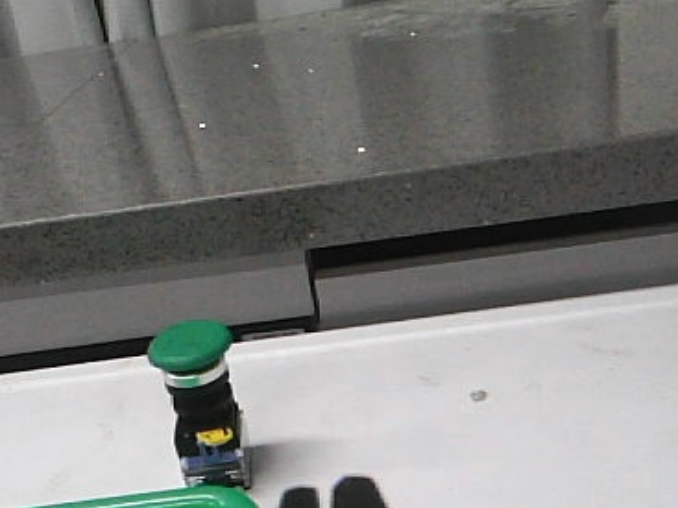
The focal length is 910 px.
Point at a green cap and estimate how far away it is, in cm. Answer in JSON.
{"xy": [191, 344], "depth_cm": 40.6}
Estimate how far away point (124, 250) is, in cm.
53.3
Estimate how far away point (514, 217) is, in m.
0.52
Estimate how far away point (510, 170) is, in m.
0.51
